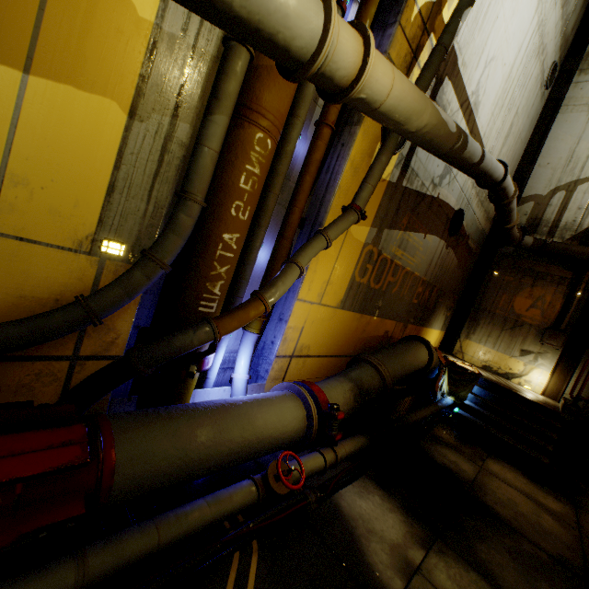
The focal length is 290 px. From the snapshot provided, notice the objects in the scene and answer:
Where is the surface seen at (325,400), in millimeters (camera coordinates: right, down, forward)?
(450, 1552, 4301)

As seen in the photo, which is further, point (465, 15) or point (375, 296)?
point (375, 296)

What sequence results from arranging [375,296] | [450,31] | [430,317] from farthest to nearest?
[430,317], [375,296], [450,31]

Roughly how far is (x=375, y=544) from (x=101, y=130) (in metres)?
4.86

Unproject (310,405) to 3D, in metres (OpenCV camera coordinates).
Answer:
(0.22, 1.51, 4.02)

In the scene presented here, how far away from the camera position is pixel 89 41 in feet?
7.45

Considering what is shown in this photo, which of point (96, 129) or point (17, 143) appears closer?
point (17, 143)

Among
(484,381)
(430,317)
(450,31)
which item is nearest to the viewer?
(450,31)

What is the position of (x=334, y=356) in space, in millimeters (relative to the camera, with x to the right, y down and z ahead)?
(878, 1363, 6461)

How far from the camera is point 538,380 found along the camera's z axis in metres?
10.0

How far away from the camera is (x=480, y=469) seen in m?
5.76

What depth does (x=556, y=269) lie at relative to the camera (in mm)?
10172

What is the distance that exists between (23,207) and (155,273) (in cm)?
108

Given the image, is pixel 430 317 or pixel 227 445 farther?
pixel 430 317

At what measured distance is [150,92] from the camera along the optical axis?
8.66ft

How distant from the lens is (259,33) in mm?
2057

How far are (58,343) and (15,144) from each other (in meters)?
1.70

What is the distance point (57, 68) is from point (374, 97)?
269 cm

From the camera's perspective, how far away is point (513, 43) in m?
7.45

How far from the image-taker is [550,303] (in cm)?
1012

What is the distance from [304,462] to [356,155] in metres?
4.57

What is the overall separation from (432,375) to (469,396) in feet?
3.79

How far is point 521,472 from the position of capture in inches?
248
